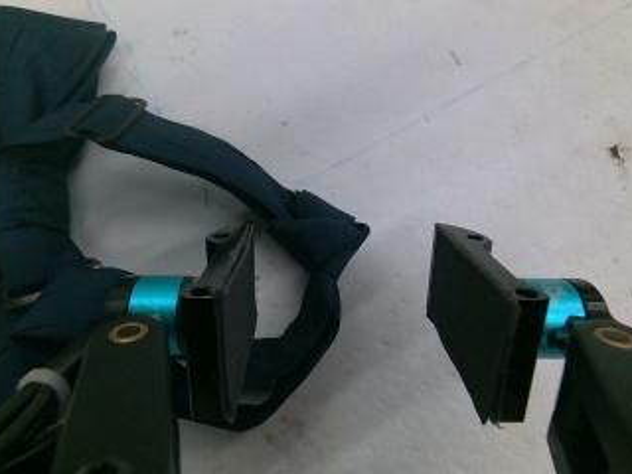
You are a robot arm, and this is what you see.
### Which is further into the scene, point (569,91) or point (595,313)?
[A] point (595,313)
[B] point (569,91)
B

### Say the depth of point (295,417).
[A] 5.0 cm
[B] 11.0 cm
B

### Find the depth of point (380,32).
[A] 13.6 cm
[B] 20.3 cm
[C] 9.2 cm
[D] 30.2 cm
A

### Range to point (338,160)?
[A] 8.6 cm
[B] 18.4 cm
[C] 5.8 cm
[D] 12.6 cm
D

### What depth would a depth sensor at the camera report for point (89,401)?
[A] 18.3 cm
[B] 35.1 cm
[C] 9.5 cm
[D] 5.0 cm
D

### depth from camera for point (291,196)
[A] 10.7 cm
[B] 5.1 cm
A

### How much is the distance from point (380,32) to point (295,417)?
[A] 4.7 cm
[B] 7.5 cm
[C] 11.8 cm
C

